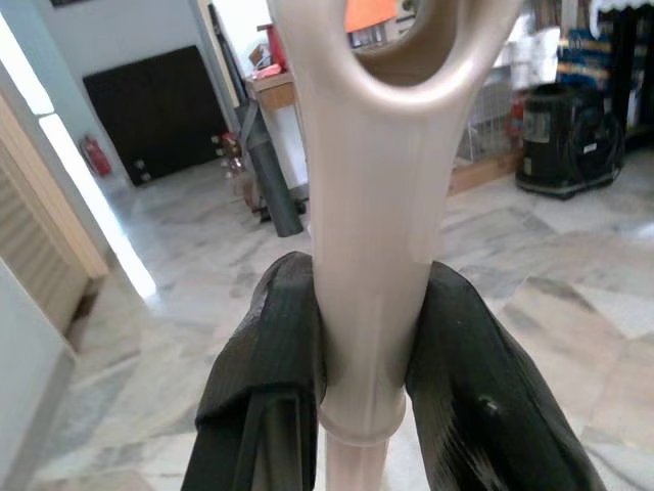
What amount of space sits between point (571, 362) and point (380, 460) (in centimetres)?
103.2

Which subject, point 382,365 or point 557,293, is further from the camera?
point 557,293

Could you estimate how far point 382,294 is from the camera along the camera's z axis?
0.230 ft

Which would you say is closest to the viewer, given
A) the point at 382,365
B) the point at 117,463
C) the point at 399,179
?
the point at 399,179

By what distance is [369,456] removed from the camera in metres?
0.113

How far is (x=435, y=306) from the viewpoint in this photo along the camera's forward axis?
7.8cm

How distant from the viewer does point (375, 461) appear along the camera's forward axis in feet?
0.388

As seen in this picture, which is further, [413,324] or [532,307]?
[532,307]

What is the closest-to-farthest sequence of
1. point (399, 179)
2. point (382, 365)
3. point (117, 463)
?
point (399, 179), point (382, 365), point (117, 463)

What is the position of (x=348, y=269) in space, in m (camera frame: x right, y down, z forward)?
(0.003, 0.004, 0.068)

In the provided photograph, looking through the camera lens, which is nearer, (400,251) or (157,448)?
(400,251)

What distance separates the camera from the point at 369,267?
2.64 inches

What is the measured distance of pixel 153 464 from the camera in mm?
1013

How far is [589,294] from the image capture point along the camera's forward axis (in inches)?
44.34

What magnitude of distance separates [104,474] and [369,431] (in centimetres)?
120.8

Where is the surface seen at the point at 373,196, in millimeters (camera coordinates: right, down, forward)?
(6, -7, 61)

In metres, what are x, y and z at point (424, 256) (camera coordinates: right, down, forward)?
(0.016, 0.002, 0.070)

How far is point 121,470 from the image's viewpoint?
3.356ft

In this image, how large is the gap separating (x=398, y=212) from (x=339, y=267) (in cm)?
1.4

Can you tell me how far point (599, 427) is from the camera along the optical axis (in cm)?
84.6

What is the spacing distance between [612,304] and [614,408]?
0.313m

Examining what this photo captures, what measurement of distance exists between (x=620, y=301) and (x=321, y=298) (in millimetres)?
1262
